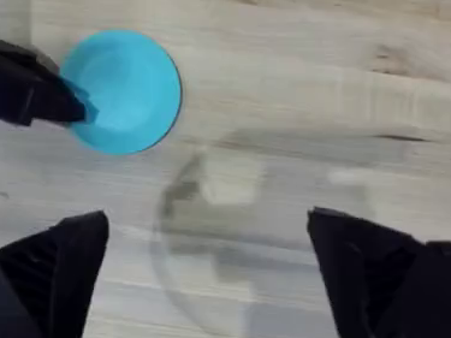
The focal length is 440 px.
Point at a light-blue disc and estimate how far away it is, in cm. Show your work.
Pixel: (118, 69)
Edges: (111, 31), (135, 151)
Size in the image = √((135 − 111)² + (151 − 31)²) = 122 px
Actual size ≈ 11.3 cm
Distance = focal length × actual size ÷ size in the image = 440 × 11.3 ÷ 122 = 40.8 cm
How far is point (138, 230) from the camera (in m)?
0.427
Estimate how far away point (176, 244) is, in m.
0.428
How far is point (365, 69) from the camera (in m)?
0.416
